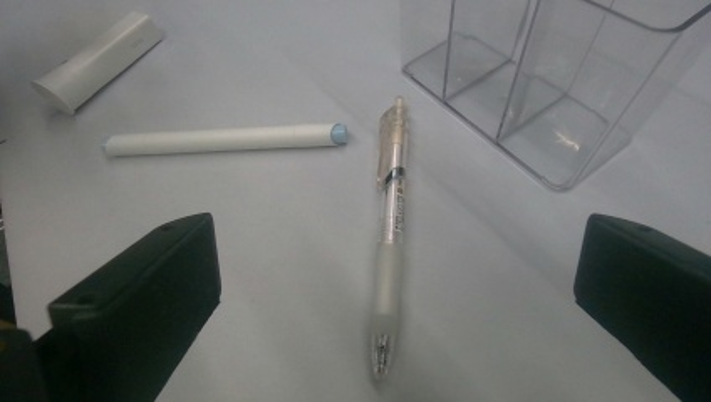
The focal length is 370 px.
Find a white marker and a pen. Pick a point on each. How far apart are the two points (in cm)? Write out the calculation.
White marker: pixel (307, 136), depth ≈ 20.0 cm
Pen: pixel (393, 121), depth ≈ 20.3 cm
Offset across the image ≈ 4.8 cm
Depth offset = 20.3 − 20.0 = 0.3 cm
Total distance = √(offset across the image² + depth offset²) = √(4.8² + 0.3²) = 4.8 cm
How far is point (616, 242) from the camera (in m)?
0.077
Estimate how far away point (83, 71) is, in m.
0.241
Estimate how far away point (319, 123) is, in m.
0.218
